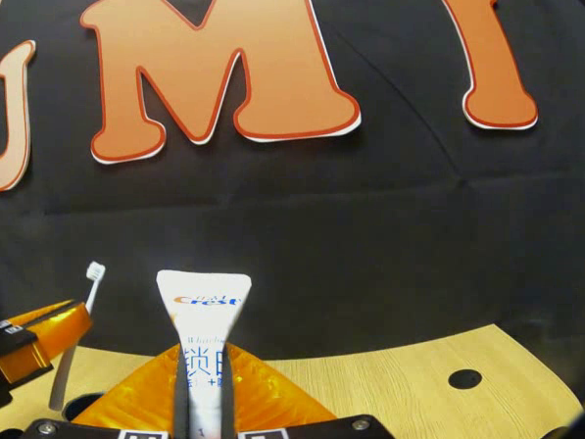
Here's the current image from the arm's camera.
Depth reading at the spot at pixel (401, 272)?
A) 27 cm B) 40 cm
B
I want to know how far the spot at pixel (75, 228) is from the camera.
A) 39 cm B) 64 cm
A
how far apart the spot at pixel (340, 8) and the spot at pixel (180, 308)
A) 41 cm B) 21 cm C) 80 cm
A
Identify the one closer to the camera: the spot at pixel (180, 308) or the spot at pixel (273, 308).
A) the spot at pixel (273, 308) B) the spot at pixel (180, 308)
B
How far off is the spot at pixel (340, 8) from whoever took this picture?
A) 56 cm B) 31 cm C) 17 cm D) 10 cm
B
